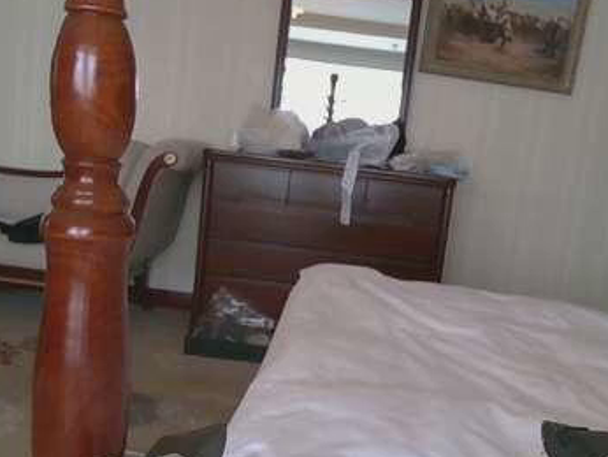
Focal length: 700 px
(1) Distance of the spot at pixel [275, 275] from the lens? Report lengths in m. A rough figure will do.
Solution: 3.27 m
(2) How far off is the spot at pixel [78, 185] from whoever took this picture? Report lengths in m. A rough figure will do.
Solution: 0.68 m
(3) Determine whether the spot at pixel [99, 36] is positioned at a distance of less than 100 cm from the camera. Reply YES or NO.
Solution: YES
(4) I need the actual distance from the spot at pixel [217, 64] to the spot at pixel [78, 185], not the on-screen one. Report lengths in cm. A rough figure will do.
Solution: 311 cm
